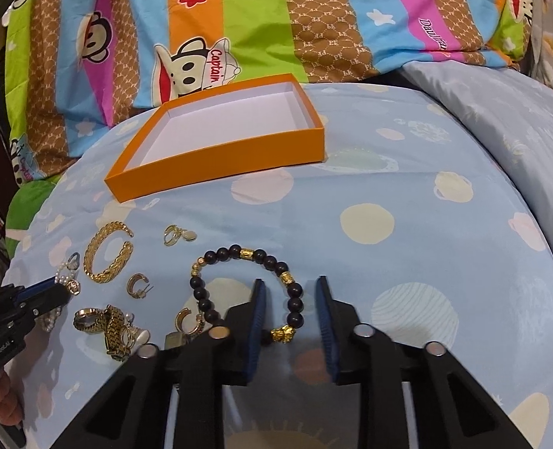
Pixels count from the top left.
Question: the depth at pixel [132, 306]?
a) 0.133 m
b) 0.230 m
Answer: a

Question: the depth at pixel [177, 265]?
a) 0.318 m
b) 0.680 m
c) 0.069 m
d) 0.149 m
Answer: d

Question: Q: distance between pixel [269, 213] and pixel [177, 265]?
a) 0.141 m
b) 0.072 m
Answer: b

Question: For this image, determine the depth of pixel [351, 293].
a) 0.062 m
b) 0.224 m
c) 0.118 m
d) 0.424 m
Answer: c

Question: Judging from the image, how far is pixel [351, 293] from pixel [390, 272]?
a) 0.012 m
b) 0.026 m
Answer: b

